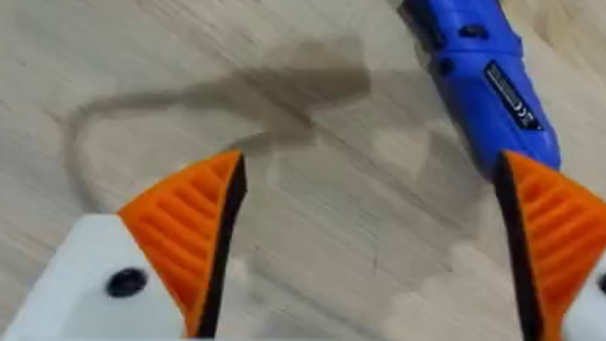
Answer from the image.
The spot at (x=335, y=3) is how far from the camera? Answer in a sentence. It's 0.314 m away.
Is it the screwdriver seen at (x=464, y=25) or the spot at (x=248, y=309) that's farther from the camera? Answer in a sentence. I'd go with the spot at (x=248, y=309).
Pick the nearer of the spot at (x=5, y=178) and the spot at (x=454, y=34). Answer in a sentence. Pretty sure it's the spot at (x=454, y=34).
